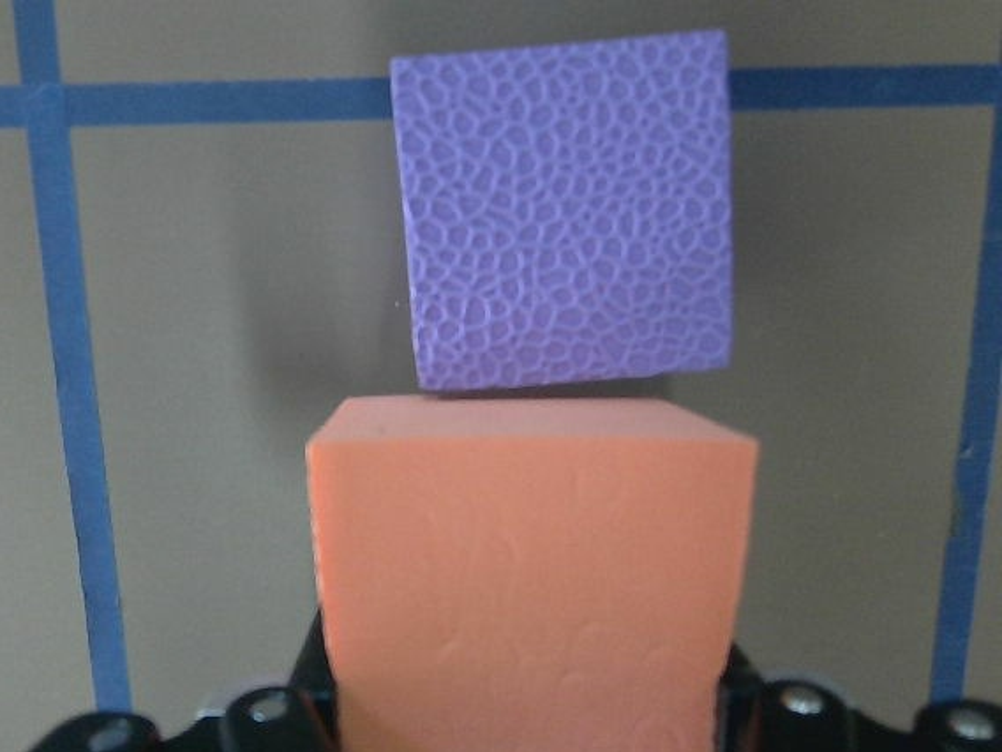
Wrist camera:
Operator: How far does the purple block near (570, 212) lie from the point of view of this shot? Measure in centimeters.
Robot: 14.5cm.
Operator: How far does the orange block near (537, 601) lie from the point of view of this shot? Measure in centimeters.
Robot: 11.9cm.
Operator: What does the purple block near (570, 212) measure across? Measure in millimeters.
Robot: 58mm.
